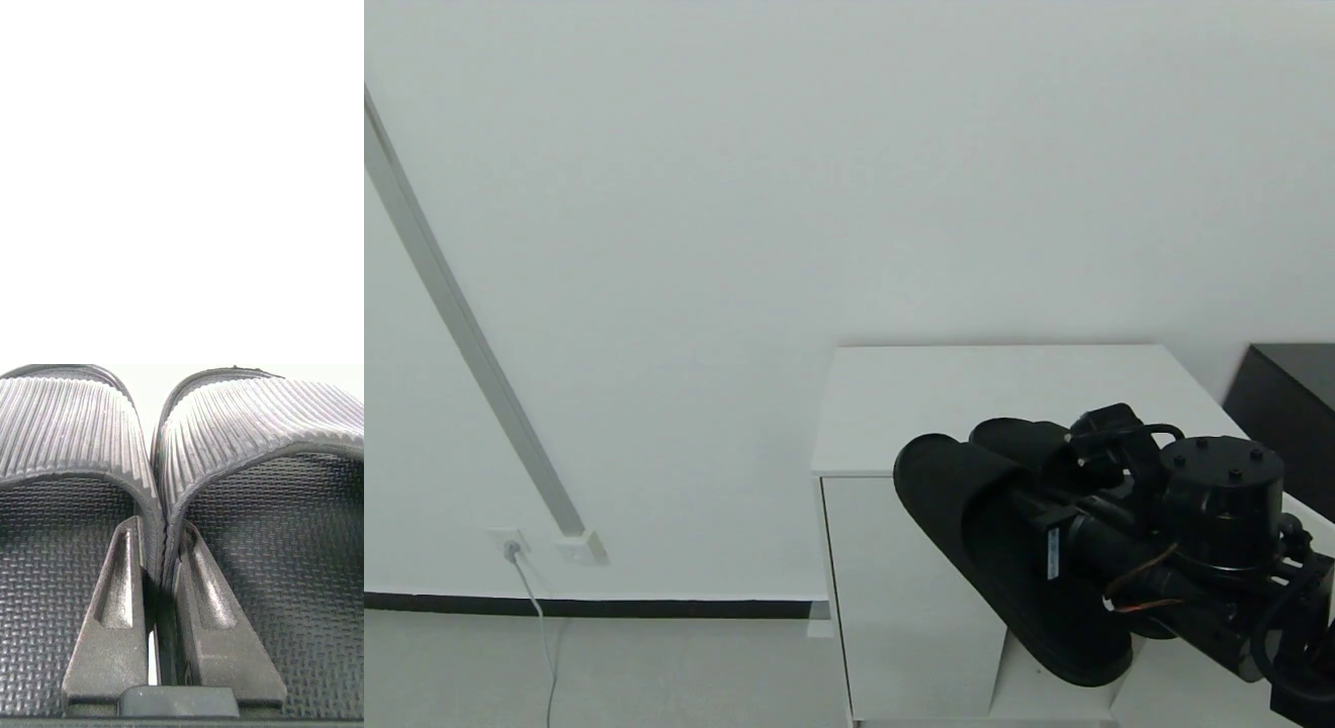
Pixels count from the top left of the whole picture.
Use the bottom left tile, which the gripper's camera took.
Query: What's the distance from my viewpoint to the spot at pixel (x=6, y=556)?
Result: 0.154 m.
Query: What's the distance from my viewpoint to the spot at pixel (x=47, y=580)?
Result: 0.152 m.
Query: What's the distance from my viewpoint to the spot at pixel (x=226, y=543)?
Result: 0.171 m.
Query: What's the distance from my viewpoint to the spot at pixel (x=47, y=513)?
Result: 0.160 m.
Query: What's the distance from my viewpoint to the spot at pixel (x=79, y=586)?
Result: 0.152 m.
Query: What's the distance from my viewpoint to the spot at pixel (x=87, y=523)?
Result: 0.166 m.
